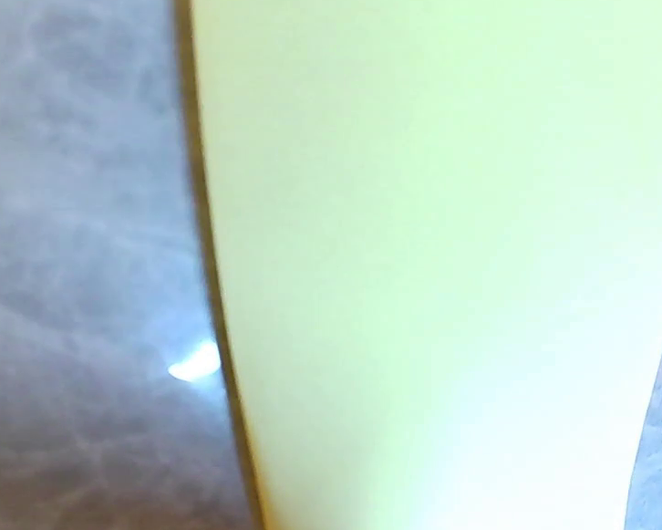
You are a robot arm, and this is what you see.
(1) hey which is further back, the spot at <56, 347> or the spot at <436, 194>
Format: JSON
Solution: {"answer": "spot at <436, 194>"}
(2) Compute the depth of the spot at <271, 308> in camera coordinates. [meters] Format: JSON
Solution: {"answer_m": 0.064}
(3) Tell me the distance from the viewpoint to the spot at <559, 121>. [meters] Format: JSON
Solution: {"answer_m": 0.082}
